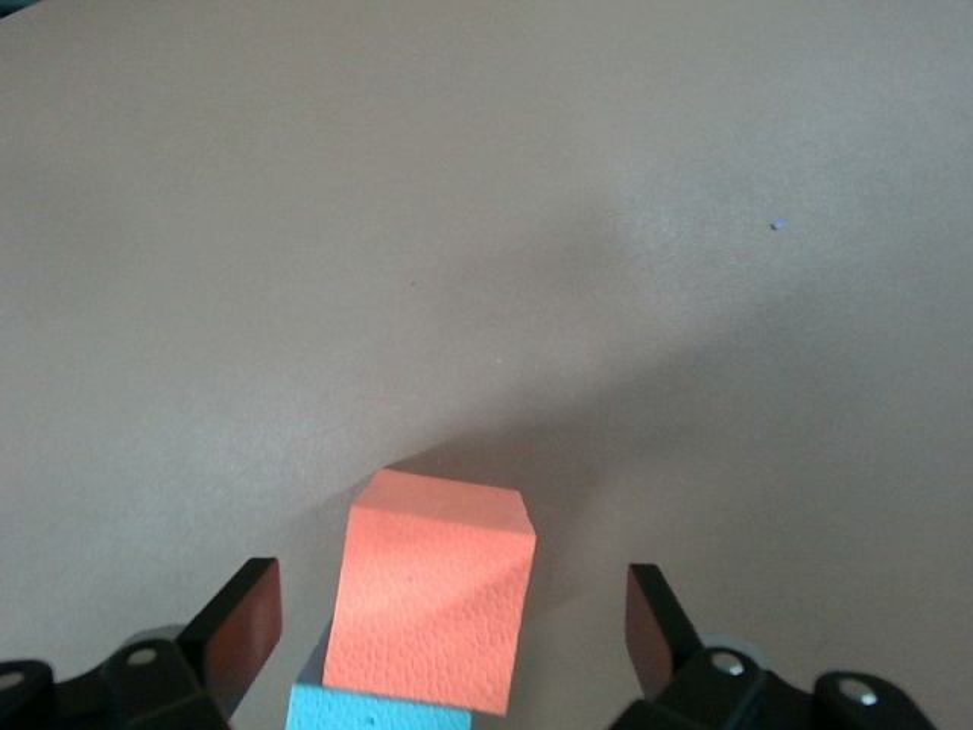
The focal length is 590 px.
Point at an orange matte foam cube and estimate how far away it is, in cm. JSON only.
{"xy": [437, 548], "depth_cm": 18.7}
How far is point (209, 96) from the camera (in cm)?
24.4
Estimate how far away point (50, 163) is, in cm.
24.3
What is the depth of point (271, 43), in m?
0.244
